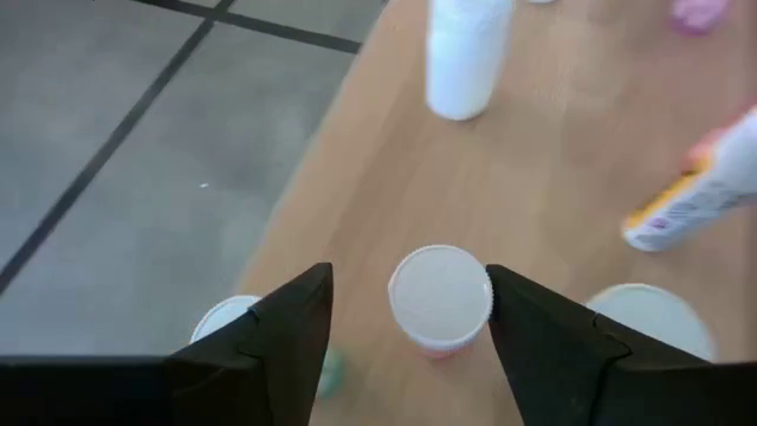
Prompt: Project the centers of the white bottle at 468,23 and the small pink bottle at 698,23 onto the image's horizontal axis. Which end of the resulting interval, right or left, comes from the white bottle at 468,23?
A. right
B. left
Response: B

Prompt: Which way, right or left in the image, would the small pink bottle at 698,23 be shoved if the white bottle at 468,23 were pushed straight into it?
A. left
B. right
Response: B

